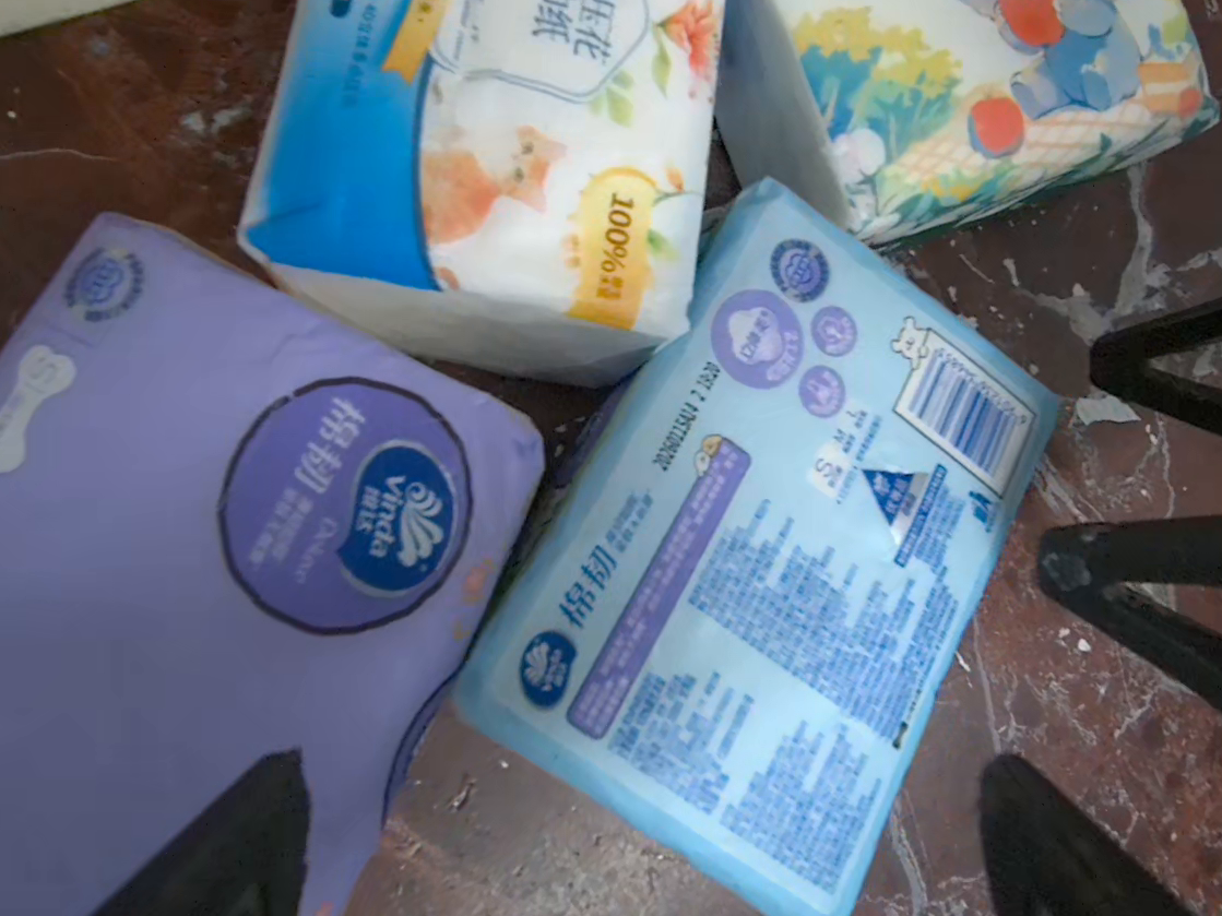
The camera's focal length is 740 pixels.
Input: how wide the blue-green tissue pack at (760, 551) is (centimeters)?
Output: 9.7 centimeters
